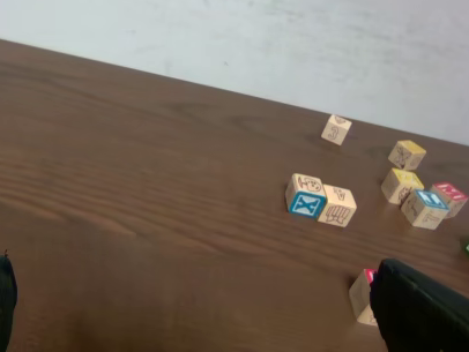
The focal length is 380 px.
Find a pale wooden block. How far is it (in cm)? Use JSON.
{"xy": [339, 211], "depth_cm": 37.3}
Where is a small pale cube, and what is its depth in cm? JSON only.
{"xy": [408, 154], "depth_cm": 50.4}
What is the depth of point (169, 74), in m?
0.609
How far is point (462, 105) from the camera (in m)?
0.600
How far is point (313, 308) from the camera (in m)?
0.295
